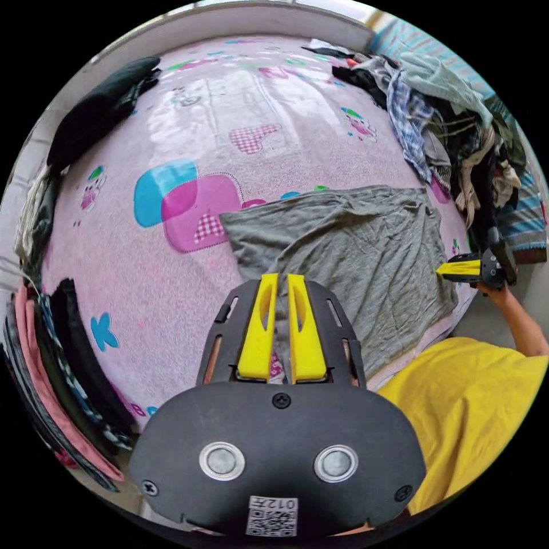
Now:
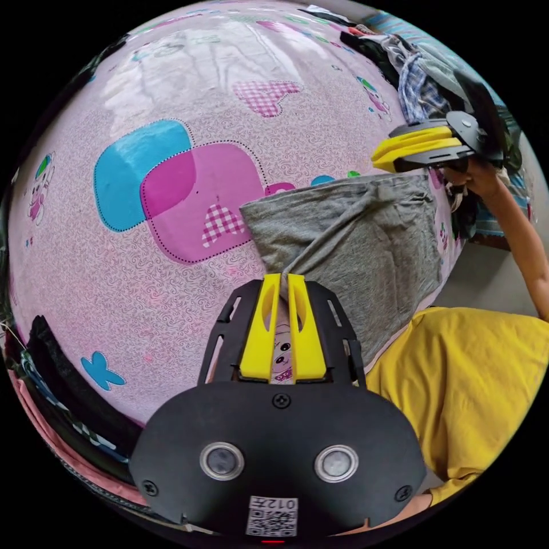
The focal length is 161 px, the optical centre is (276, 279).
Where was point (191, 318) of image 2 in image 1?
[177, 295]
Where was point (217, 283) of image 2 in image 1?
[199, 270]
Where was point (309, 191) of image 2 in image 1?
[276, 203]
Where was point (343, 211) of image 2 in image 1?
[309, 219]
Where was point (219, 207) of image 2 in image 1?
[209, 216]
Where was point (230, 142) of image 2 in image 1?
[222, 173]
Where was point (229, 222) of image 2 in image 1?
[214, 227]
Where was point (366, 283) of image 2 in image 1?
[340, 287]
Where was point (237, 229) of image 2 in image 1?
[219, 232]
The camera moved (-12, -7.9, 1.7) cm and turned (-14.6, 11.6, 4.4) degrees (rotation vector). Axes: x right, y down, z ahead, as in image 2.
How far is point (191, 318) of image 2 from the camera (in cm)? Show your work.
Match in image 1: (177, 295)
Lens distortion: too large to triangulate
Estimated depth ~ 22.4 cm
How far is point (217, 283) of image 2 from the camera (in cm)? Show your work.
Match in image 1: (199, 270)
Lens distortion: too large to triangulate
Estimated depth ~ 22.5 cm
